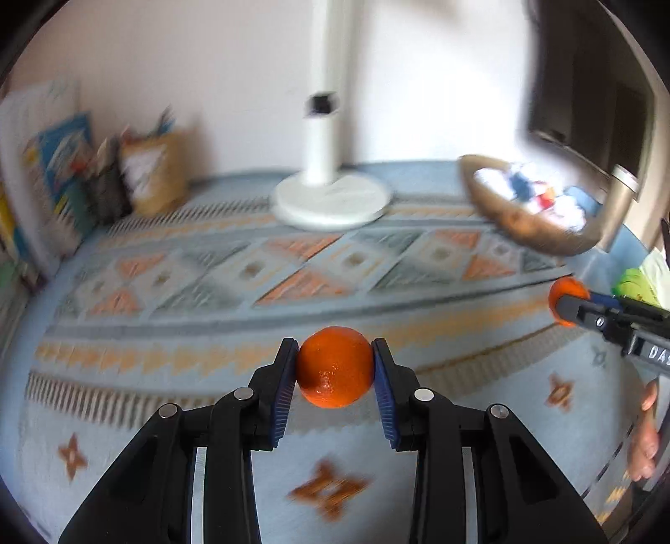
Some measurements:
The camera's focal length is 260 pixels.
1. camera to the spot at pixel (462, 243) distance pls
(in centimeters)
29.4
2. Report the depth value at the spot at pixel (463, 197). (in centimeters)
39.9
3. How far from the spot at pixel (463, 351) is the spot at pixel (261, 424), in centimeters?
17.4
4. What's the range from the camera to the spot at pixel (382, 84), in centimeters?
32.5
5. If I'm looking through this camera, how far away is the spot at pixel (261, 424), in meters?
0.067
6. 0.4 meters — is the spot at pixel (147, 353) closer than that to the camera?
Yes.
